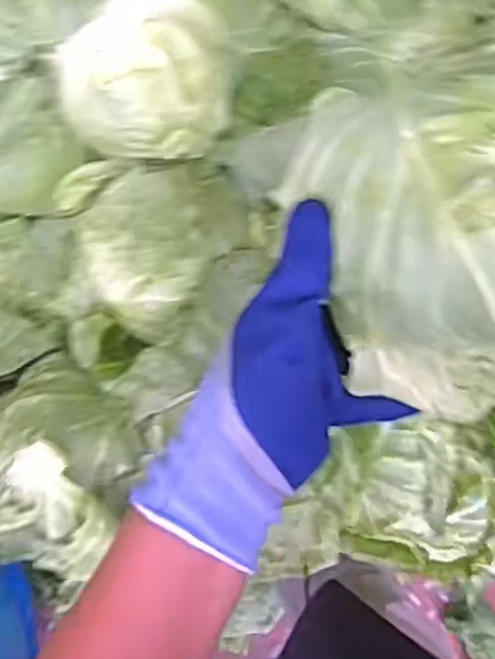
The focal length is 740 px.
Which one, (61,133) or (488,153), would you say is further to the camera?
(61,133)

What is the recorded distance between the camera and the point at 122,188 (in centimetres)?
62.9

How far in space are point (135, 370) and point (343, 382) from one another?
244mm

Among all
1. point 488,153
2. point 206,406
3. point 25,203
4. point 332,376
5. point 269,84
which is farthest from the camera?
point 25,203

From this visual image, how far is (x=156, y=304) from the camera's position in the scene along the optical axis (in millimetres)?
639

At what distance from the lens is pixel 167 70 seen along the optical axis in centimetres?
55.2

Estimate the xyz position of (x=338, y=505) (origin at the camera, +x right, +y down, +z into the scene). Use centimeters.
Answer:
(8.3, 16.0, 73.5)

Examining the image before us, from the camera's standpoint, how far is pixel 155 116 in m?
0.555

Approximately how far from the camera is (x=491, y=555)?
750 millimetres

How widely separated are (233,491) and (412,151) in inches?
6.73

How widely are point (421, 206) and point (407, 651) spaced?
17.43 inches

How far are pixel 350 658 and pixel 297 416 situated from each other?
0.388 meters

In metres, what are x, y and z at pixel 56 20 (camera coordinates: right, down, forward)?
(-0.141, -0.229, 0.518)

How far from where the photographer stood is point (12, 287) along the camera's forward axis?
0.729 meters

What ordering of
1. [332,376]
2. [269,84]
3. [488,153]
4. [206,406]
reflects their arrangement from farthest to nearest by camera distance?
[269,84]
[332,376]
[206,406]
[488,153]

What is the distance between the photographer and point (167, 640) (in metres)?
0.335

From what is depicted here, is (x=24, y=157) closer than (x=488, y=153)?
No

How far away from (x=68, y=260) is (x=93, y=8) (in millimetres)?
275

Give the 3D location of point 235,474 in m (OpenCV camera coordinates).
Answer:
(-0.006, 0.063, 0.344)

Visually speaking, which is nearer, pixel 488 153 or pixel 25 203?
pixel 488 153

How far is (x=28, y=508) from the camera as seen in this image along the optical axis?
26.56 inches

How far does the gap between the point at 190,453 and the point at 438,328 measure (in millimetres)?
127

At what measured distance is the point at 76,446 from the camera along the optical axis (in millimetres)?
683
